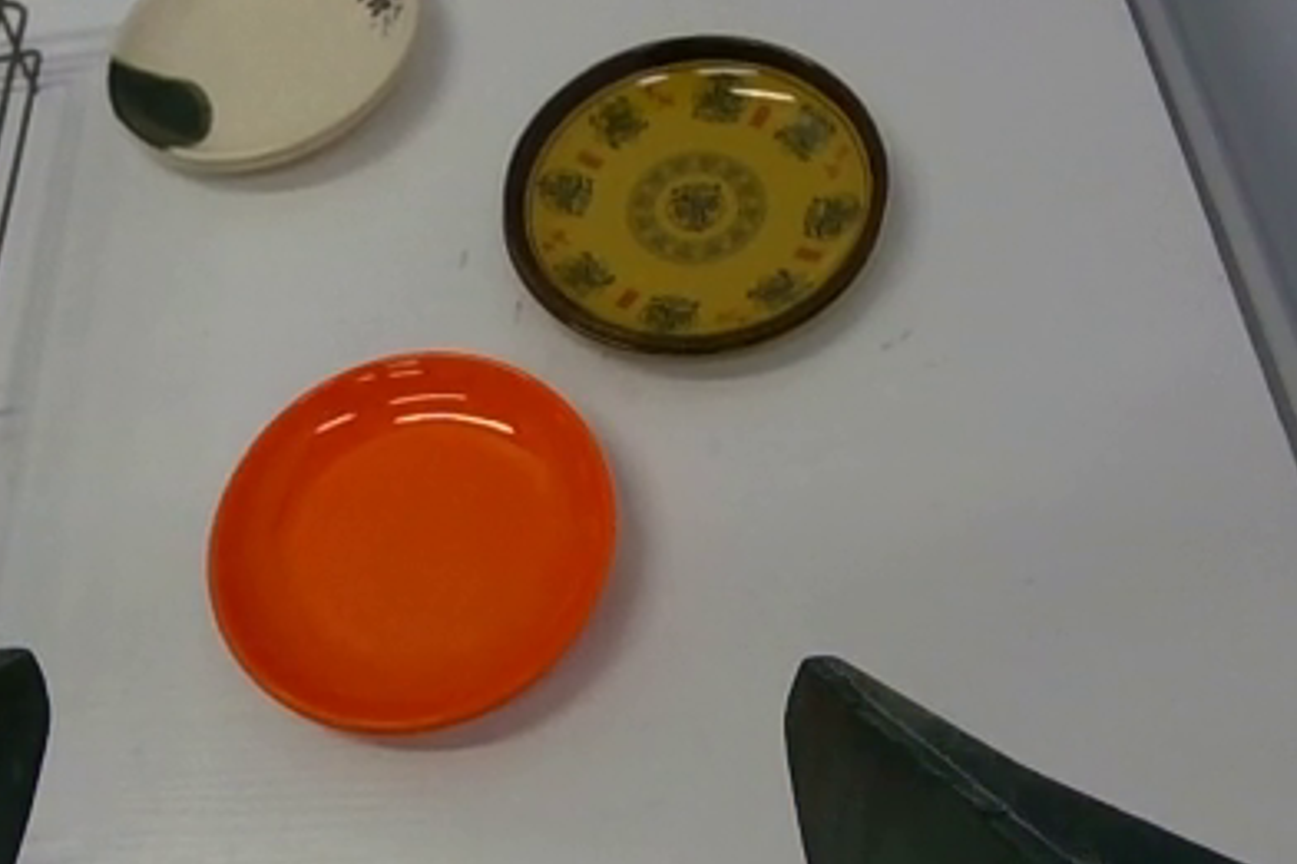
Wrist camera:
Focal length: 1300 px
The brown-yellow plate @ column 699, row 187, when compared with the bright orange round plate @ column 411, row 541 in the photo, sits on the right.
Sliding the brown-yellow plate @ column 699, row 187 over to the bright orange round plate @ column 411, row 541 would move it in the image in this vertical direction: down.
